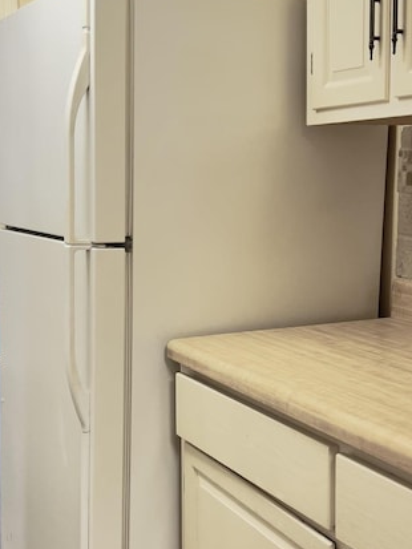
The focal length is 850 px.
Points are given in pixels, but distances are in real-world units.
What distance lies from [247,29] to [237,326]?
2.20 feet

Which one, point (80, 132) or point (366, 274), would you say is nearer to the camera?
point (80, 132)

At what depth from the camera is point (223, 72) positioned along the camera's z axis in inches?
74.6

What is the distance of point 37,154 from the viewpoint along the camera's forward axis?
6.70 ft

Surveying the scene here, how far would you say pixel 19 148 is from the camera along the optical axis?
2173 millimetres

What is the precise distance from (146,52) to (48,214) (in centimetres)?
45

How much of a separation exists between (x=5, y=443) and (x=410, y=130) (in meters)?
1.41

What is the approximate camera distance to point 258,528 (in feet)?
5.18

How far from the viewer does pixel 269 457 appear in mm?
1508

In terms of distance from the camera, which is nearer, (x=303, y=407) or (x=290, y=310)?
(x=303, y=407)

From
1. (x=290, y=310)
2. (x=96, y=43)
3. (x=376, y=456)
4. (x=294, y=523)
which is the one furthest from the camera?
(x=290, y=310)

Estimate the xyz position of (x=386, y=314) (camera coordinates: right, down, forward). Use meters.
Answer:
(0.47, 0.10, 2.21)

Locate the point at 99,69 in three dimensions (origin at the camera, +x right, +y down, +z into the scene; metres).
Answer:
(-0.22, -0.42, 1.74)

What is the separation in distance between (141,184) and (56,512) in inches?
32.8

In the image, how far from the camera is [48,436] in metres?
2.08

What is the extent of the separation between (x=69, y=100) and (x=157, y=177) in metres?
0.24

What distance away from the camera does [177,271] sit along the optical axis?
187 centimetres

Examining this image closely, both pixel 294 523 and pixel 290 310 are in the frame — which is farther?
pixel 290 310

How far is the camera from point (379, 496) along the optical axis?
123cm

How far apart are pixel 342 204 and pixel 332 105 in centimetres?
31

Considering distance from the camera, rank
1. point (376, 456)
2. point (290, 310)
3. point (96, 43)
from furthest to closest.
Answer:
point (290, 310) → point (96, 43) → point (376, 456)

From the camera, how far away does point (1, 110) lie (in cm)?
231

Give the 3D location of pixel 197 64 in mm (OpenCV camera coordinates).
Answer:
(-19, -455, 1856)
